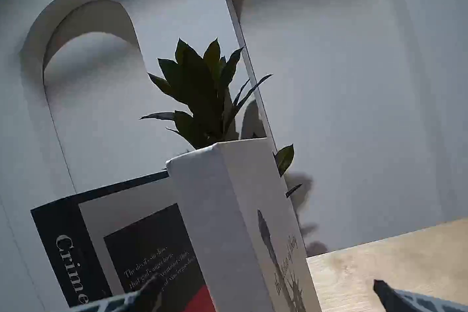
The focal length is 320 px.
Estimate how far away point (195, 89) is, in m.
1.25
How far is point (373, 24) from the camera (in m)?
1.56
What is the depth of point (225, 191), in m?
0.20
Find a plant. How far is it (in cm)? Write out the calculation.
Pixel: (196, 81)
Endpoints: (178, 133), (220, 54)
Apparent size = sqrt((220 - 178)^2 + (133 - 54)^2) = 89 px
Physical size ≈ 36.4 cm
Depth = focal length * physical size / apparent size = 320 * 36.4 / 89 = 130.9 cm
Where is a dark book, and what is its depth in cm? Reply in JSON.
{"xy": [108, 238], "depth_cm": 24.8}
